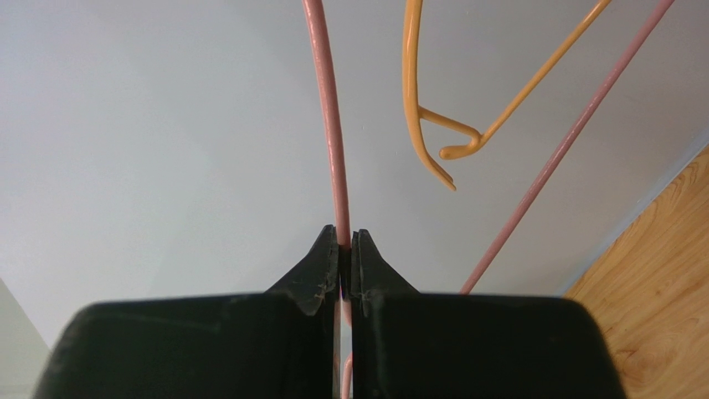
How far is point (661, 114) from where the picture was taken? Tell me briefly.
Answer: Measured from the camera, point (661, 114) is 17.3 in away.
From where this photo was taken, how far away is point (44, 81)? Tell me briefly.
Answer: The camera is separated from point (44, 81) by 13.9 in.
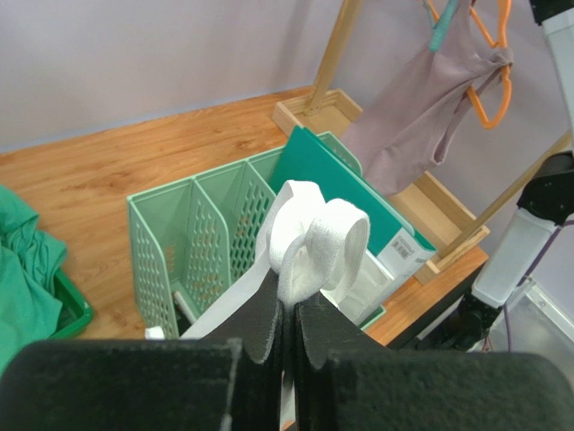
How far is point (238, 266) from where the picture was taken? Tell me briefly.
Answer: Measured from the camera, point (238, 266) is 26.2 in away.
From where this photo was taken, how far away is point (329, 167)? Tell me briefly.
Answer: The camera is separated from point (329, 167) by 20.3 in.
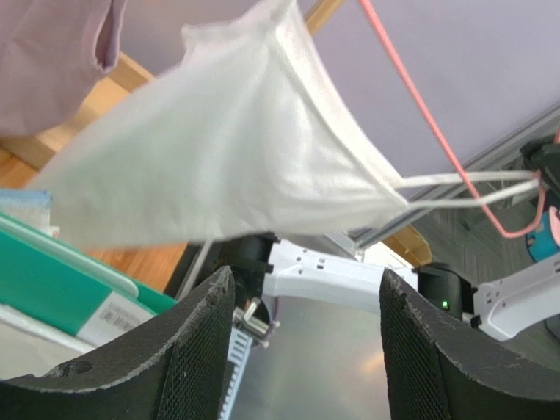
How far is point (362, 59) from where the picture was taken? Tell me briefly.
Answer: Measured from the camera, point (362, 59) is 28.9 in away.
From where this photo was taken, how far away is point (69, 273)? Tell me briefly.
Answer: The camera is separated from point (69, 273) by 11.4 in.
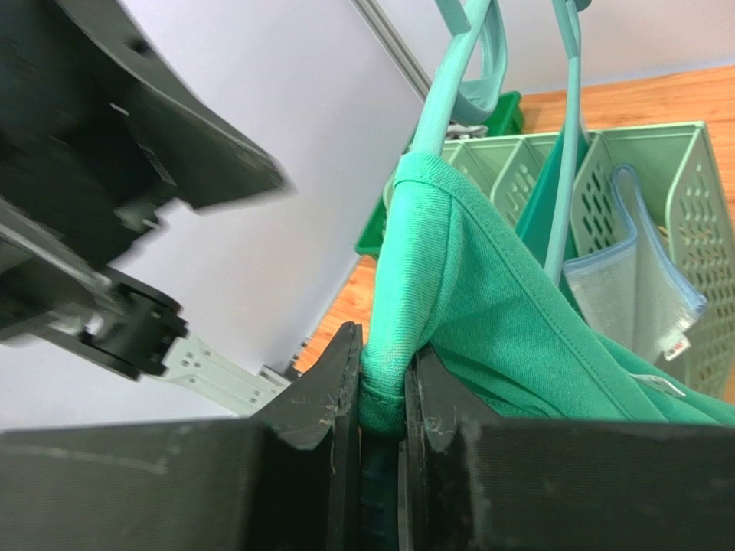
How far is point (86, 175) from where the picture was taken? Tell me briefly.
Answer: Measured from the camera, point (86, 175) is 7.8 in away.
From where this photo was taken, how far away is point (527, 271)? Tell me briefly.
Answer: The camera is separated from point (527, 271) by 5.2 in.
